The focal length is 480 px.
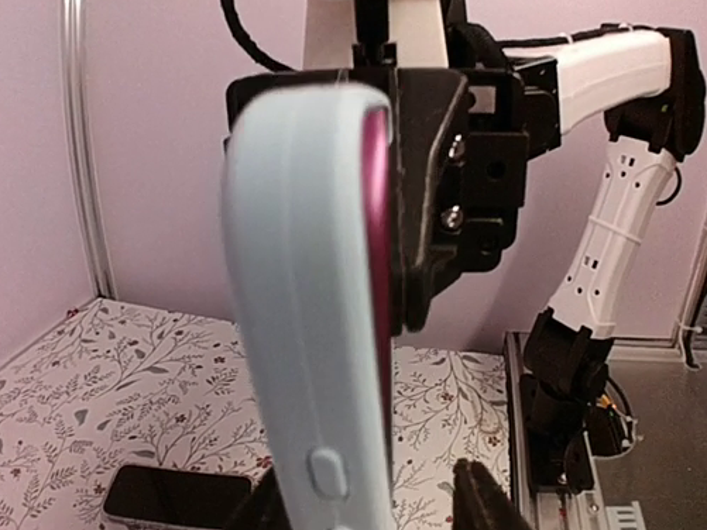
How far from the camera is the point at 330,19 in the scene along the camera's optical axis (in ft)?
0.495

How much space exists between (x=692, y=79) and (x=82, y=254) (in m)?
0.942

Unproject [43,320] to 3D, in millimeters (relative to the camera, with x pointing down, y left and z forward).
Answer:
(101, 530, 703)

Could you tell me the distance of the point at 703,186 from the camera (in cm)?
54.8

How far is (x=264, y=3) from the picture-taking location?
1.950 ft

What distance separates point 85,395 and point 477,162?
60.0cm

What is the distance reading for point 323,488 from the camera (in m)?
0.051

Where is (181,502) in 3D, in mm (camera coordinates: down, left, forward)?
(232, 168, 410)

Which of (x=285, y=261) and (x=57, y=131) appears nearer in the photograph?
(x=285, y=261)

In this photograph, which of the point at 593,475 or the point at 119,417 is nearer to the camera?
the point at 593,475

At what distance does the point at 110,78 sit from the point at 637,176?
771 millimetres

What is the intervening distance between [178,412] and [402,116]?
0.531m

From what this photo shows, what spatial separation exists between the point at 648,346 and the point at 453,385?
0.330m

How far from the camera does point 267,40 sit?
2.019ft

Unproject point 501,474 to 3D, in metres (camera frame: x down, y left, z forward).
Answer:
(0.221, -0.152, 0.455)

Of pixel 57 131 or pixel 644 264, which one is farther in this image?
pixel 57 131

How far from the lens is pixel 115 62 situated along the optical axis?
680mm

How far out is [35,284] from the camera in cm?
68.6

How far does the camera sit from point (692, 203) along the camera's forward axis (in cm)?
56.2

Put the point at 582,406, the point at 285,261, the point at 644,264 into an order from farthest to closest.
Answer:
the point at 644,264 > the point at 582,406 > the point at 285,261

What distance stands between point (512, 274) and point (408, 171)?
623 mm

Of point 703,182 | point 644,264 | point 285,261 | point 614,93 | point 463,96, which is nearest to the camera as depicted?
point 285,261

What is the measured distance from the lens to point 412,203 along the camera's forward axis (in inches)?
3.62
